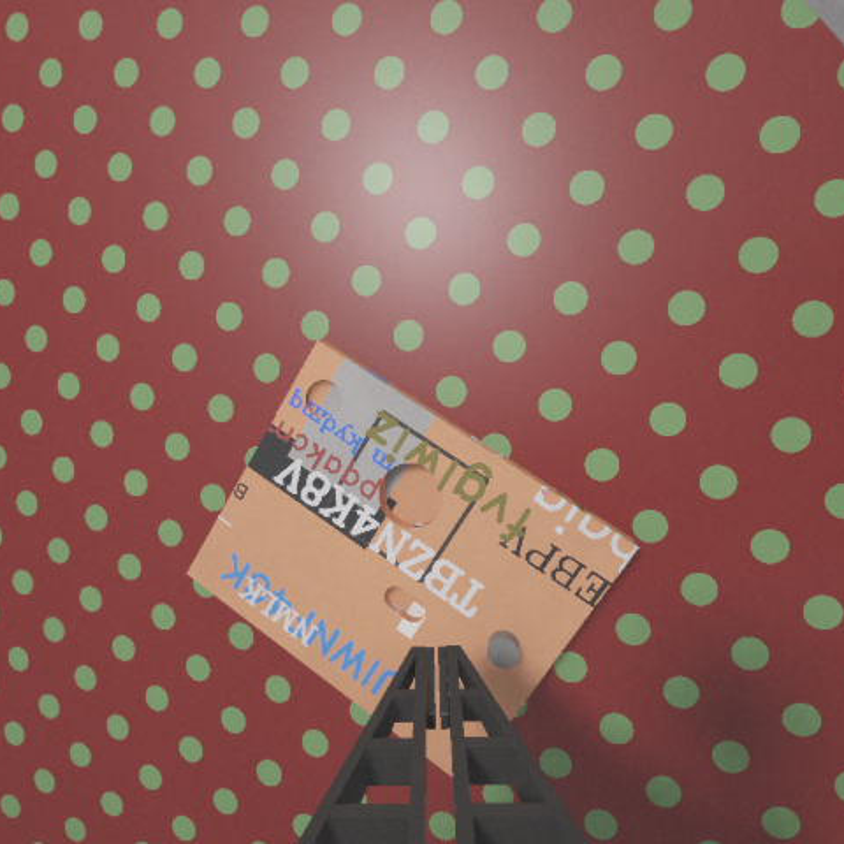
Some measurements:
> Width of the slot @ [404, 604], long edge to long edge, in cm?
Roughly 1.0 cm.
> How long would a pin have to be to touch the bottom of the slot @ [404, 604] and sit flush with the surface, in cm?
Roughly 0.5 cm.
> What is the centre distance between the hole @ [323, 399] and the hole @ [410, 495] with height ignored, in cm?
Roughly 5.1 cm.
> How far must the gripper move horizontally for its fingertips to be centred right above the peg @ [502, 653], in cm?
Roughly 2.7 cm.
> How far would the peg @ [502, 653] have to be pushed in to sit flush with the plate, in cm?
Roughly 0.6 cm.
